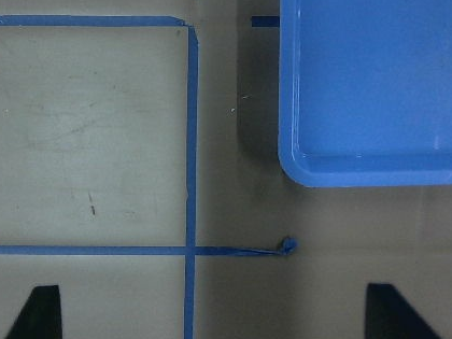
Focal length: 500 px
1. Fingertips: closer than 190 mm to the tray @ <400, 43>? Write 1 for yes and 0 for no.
0
